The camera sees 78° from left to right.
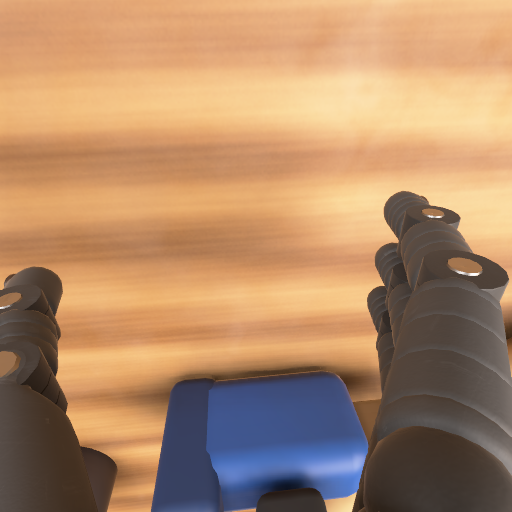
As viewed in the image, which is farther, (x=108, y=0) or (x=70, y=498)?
(x=108, y=0)

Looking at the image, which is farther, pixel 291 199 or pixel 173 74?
pixel 291 199

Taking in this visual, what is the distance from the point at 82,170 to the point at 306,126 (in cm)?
12.2

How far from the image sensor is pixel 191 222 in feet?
0.620

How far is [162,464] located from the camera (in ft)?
0.638

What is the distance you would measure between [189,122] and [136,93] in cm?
2.7

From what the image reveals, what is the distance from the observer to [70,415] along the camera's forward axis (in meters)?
0.264

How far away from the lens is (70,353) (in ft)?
0.757

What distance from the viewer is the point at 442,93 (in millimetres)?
166

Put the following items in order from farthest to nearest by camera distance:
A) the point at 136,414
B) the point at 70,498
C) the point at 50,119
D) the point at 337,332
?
1. the point at 136,414
2. the point at 337,332
3. the point at 50,119
4. the point at 70,498

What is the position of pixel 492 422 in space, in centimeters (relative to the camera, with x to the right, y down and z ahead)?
(3.2, 2.2, 4.2)

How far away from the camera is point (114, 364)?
0.240 meters

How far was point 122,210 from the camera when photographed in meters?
0.181

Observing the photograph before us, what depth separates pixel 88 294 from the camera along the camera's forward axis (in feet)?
0.680

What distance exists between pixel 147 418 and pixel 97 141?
9.05 inches

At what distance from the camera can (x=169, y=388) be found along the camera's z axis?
0.849ft

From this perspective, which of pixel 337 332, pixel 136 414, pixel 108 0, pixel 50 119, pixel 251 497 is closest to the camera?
pixel 108 0

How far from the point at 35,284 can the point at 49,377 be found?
0.045 metres

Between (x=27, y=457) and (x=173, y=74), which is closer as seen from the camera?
(x=27, y=457)

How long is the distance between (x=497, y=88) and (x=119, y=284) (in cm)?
24.5

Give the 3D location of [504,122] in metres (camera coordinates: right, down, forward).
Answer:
(0.139, -0.075, 0.177)

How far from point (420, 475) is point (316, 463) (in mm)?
190

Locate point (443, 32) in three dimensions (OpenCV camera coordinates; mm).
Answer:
(90, -108, 153)
